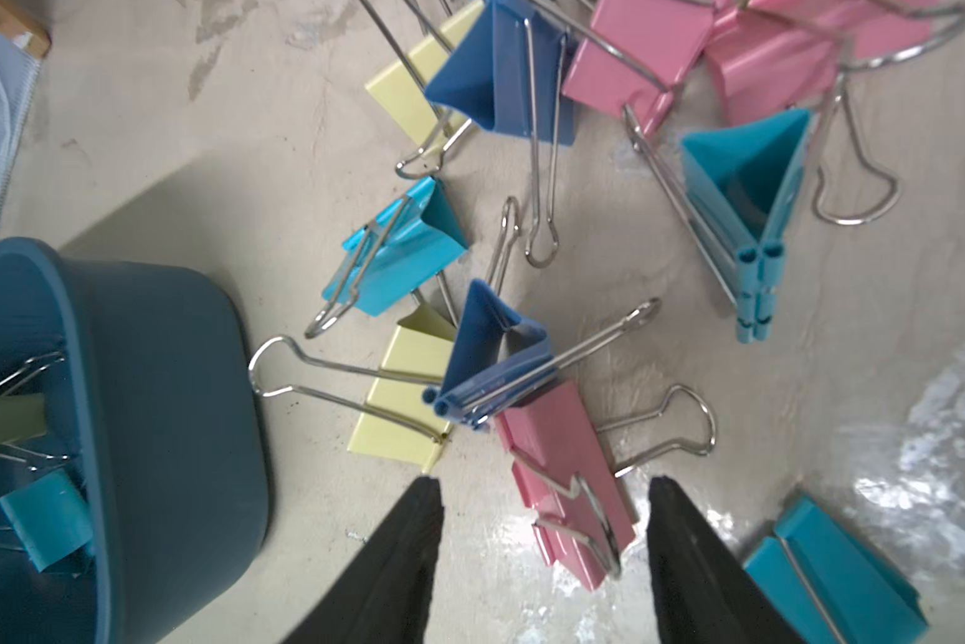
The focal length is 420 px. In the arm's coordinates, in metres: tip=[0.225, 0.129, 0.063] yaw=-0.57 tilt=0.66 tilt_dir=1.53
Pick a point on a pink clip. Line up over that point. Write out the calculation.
Pink clip: at (574, 459)
Where the gripper would land: (594, 449)
Offset right in the picture ≈ -0.005 m
Offset up in the picture ≈ -0.002 m
Picture right, in the arm's axes = (cos(yaw), sin(yaw)) = (cos(-0.57), sin(-0.57)) = (0.842, -0.540)
Picture up, in the arm's axes = (-sin(yaw), cos(yaw)) = (0.540, 0.842)
Move = offset right × picture right + offset up × picture up = -0.005 × (0.842, -0.540) + (-0.002) × (0.540, 0.842) = (-0.005, 0.001) m
Goal = tip + move = (0.225, 0.129) + (-0.005, 0.001) = (0.220, 0.130) m
Distance to move = √((-0.005)² + 0.001²) = 0.005 m
Lined up before the move (within 0.02 m)? 0.005 < 0.02, so yes
